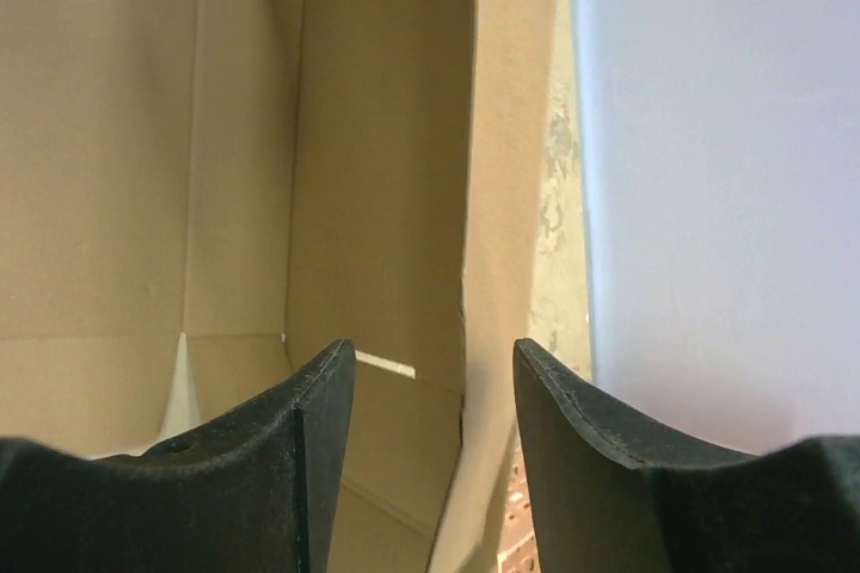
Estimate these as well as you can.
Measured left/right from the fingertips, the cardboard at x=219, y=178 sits 122 millimeters to the left.
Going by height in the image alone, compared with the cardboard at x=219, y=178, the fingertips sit lower.
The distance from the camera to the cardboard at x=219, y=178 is 291 millimeters.
